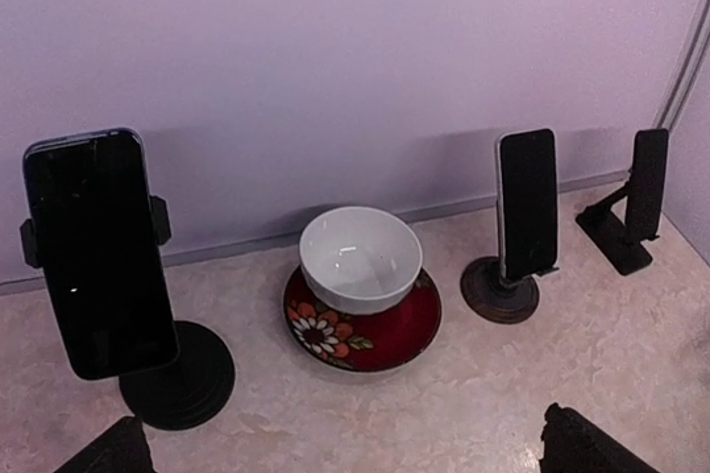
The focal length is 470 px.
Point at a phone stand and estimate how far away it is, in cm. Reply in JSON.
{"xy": [177, 397], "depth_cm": 37.8}
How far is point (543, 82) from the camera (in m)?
0.526
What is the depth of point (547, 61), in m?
0.507
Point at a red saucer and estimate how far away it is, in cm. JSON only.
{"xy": [382, 341], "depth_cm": 44.1}
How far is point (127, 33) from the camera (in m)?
0.351
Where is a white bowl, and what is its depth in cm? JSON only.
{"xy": [358, 252], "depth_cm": 48.5}
